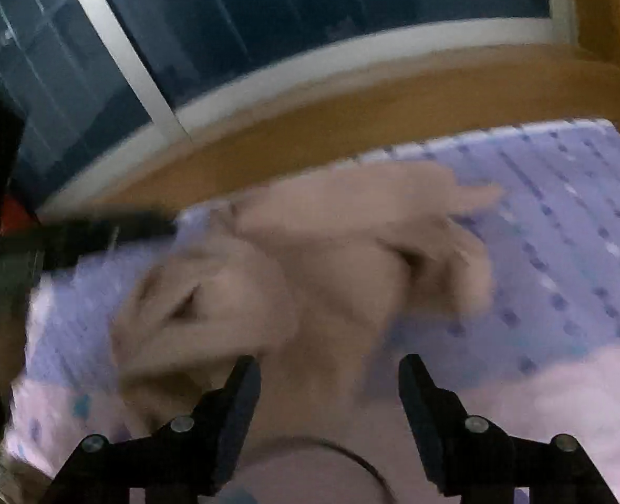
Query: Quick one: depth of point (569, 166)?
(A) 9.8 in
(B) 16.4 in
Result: (A) 9.8 in
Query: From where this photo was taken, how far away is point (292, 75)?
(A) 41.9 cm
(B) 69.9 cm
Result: (A) 41.9 cm
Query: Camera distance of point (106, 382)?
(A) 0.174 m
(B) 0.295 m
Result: (B) 0.295 m
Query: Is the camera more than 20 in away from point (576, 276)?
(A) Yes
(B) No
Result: (B) No
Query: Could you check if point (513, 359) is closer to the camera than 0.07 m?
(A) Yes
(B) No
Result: (B) No
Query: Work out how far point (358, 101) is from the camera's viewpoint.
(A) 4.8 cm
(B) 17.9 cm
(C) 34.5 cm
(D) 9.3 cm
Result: (C) 34.5 cm
